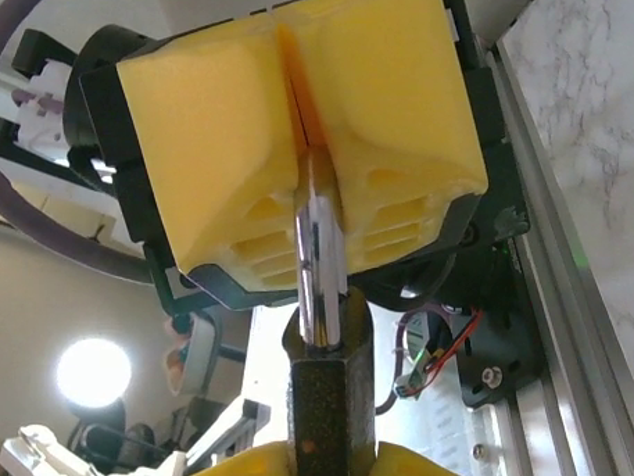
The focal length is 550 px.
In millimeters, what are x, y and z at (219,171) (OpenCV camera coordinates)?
(-12, -8, 68)

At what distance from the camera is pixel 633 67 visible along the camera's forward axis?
357 millimetres

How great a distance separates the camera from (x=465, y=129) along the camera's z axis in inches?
2.71

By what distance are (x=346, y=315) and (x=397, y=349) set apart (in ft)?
1.333

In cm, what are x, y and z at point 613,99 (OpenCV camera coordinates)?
(19.7, -9.2, 36.2)

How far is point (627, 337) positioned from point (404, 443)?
0.700 feet

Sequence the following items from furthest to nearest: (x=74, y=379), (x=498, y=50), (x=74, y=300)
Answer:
(x=74, y=300) → (x=74, y=379) → (x=498, y=50)

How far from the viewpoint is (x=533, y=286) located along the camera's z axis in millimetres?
368

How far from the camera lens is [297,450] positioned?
74mm

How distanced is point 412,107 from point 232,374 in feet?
7.820

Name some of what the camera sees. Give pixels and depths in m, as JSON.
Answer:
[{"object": "key", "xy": [319, 257], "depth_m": 0.073}, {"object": "dark padlock", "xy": [329, 444], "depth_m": 0.074}]

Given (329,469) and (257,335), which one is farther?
(257,335)

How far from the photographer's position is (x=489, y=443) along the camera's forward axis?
35.2 cm

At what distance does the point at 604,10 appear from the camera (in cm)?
40.4

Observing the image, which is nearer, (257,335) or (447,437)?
(447,437)

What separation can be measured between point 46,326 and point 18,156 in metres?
2.866

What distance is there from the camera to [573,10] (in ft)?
1.442

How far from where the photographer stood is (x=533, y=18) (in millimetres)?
487
